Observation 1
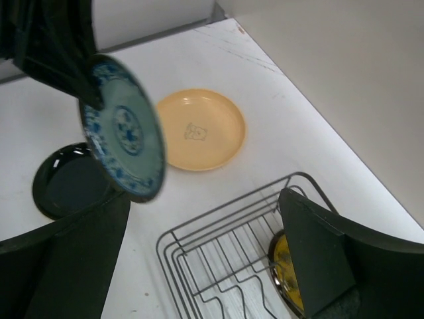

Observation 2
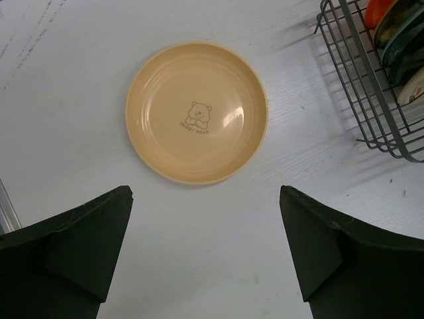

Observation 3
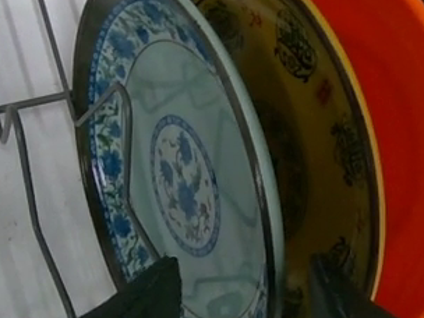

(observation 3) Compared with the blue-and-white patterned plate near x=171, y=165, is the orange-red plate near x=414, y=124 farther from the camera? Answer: No.
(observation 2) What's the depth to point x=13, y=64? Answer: Roughly 0.384 m.
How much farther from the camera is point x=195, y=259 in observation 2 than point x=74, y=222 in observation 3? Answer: 0.115 m.
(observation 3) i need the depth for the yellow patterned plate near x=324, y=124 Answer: Roughly 0.172 m.
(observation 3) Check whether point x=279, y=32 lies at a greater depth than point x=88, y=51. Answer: No.
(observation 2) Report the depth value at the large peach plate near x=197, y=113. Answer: Roughly 0.382 m.
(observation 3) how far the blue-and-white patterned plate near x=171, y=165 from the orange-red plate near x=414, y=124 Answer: Roughly 0.091 m.
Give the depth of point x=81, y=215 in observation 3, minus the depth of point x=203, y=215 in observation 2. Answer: -0.116 m.
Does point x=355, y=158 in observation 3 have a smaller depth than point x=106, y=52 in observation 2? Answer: Yes.
